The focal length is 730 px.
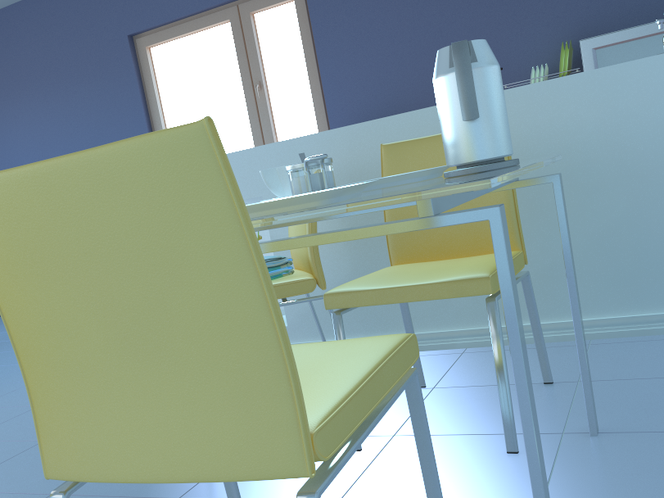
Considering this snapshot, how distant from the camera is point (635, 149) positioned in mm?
2153

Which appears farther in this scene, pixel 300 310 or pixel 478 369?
pixel 300 310

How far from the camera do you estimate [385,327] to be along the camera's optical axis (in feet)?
8.36

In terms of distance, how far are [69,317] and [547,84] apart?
181 cm

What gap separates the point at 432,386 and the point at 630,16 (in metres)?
2.93

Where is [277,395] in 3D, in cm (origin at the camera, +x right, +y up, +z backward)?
(-6, -15, -73)

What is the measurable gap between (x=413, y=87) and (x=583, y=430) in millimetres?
3350

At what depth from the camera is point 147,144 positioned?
0.67 meters

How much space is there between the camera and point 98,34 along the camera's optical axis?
5.50 meters

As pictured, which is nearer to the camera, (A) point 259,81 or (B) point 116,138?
(A) point 259,81

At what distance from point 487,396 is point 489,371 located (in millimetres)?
230

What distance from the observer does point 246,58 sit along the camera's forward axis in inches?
200

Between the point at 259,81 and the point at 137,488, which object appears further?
the point at 259,81

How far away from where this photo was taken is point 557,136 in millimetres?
2231

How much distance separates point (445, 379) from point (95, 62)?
4.44 metres

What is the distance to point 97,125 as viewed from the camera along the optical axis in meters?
5.64

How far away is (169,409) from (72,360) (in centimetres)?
13

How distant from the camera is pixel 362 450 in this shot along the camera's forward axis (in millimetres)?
1676

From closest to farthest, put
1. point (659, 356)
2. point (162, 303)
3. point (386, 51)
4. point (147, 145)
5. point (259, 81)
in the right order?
point (147, 145) → point (162, 303) → point (659, 356) → point (386, 51) → point (259, 81)

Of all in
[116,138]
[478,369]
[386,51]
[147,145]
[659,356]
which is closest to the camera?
[147,145]

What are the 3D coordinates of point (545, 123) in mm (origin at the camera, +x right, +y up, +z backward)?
(643, 378, -2238)

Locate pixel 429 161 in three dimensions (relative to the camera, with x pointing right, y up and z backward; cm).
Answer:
(26, 23, -194)

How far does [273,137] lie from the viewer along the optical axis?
5104 mm
